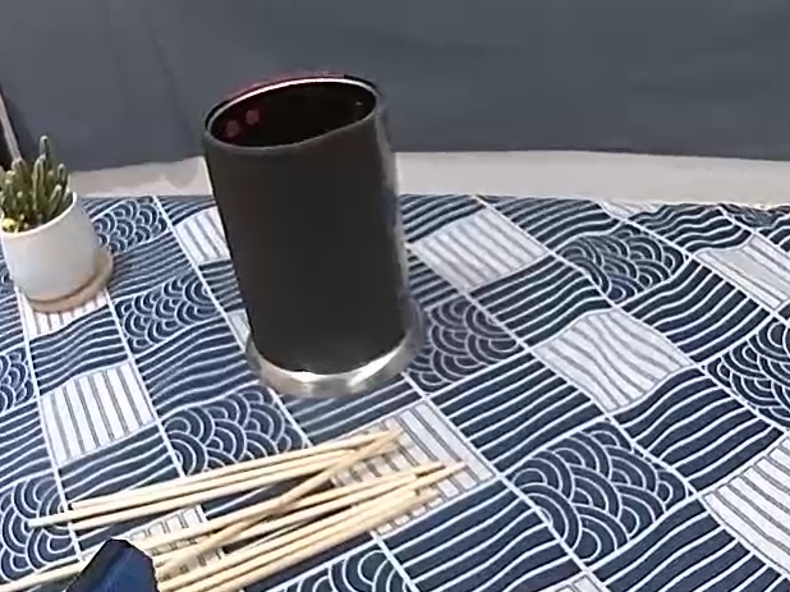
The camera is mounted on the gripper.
The black cylindrical holder at pixel (x=299, y=159) — how wide is it in reality, in cm?
9.7 centimetres

Give the depth of the black cylindrical holder at pixel (x=299, y=159) relative to the camera. In cm, please.
38.2 centimetres

Please, the length of the black cylindrical holder at pixel (x=299, y=159), in cm?
19.6 centimetres

How far back from the lens is the small potted succulent at pixel (x=44, y=229), in cm?
51.8 centimetres

